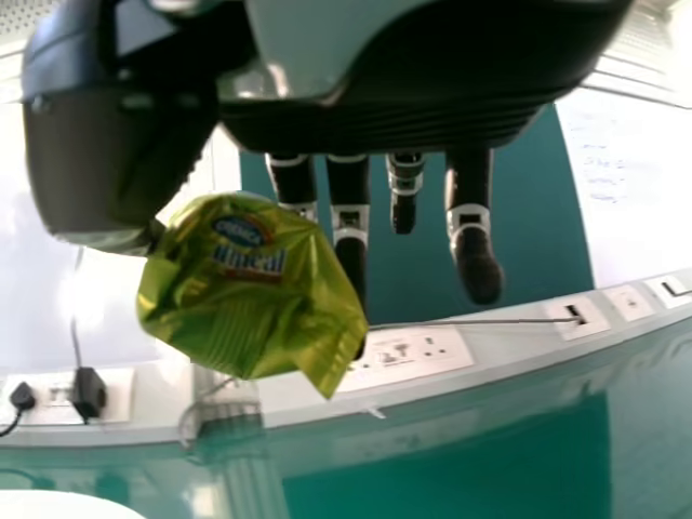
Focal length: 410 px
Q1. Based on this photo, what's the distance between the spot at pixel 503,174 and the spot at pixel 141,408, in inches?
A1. Approx. 28in.

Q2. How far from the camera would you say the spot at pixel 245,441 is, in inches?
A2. Approx. 18in.

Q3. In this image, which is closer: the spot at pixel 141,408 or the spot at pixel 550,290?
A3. The spot at pixel 141,408.

